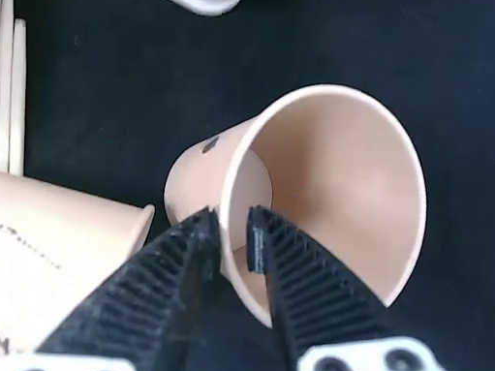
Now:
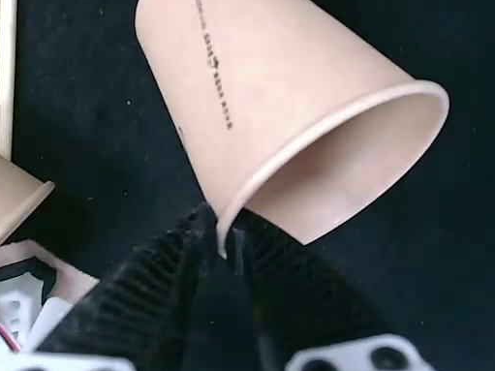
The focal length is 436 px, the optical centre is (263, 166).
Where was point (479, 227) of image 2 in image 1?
[475, 341]
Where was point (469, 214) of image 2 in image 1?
[462, 331]
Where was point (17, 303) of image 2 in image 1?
out of view
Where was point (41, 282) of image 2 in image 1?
out of view
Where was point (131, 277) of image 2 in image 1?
on the gripper
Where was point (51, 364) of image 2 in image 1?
on the gripper
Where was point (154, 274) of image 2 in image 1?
on the gripper
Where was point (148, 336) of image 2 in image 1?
on the gripper
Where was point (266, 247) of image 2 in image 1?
on the gripper
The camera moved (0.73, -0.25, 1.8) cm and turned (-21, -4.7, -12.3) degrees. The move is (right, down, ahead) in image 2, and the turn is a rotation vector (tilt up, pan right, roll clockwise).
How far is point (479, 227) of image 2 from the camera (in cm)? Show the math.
Same point in image 1: (475, 341)
Lens distortion: small
Without the rotation = (475, 341) rotated by (21, 4.7, 12.3) degrees = (475, 219)
Disparity in y = 219 − 227 = -8 px, too small to triangulate
Depth ≈ 23.1 cm
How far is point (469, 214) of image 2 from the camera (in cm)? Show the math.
Same point in image 1: (462, 331)
Lens distortion: small
Without the rotation = (462, 331) rotated by (21, 4.7, 12.3) degrees = (466, 208)
Disparity in y = 208 − 214 = -6 px, too small to triangulate
Depth ≈ 22.7 cm
